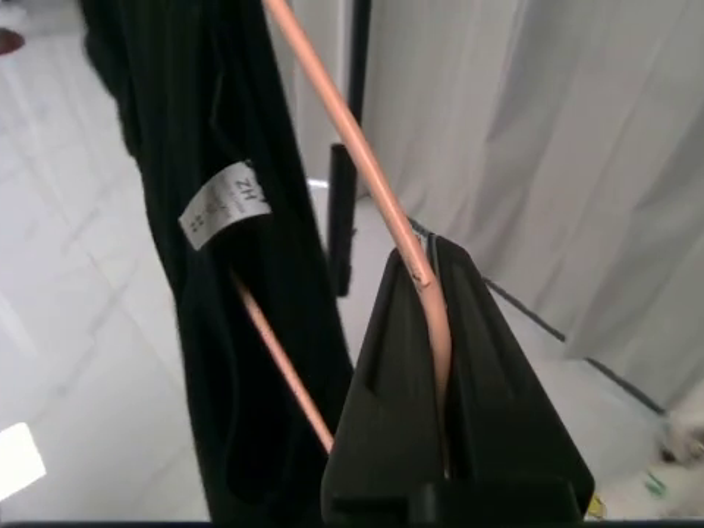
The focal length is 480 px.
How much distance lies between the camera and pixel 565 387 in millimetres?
1259

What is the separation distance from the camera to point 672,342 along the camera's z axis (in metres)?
1.13

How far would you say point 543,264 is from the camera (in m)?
1.35

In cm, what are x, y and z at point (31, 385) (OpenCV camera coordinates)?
(-77.2, 29.3, 119.1)

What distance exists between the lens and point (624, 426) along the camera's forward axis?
1.18 metres

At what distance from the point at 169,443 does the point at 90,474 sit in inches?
6.40

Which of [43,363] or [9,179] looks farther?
[9,179]

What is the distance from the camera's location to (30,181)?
1762mm

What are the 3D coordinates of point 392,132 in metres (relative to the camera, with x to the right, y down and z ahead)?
(0.138, -0.437, 1.576)

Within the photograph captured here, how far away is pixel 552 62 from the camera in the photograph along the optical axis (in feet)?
3.48

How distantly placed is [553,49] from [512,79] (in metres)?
0.12

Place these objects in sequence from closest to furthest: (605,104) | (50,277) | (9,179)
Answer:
(605,104) < (50,277) < (9,179)

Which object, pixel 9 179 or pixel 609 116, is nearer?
pixel 609 116

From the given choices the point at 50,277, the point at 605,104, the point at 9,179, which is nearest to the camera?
the point at 605,104

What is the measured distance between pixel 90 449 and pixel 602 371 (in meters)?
1.31

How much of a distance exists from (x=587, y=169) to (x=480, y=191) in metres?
0.29

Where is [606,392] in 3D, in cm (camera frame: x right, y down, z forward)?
(70.2, 35.4, 125.1)

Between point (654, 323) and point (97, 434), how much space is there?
137.2cm

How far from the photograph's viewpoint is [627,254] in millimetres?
1129

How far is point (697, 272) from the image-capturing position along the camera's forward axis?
102.8 centimetres

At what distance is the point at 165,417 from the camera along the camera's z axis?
1.15 m

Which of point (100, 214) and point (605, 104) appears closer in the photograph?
point (605, 104)

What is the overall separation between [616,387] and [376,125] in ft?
3.59
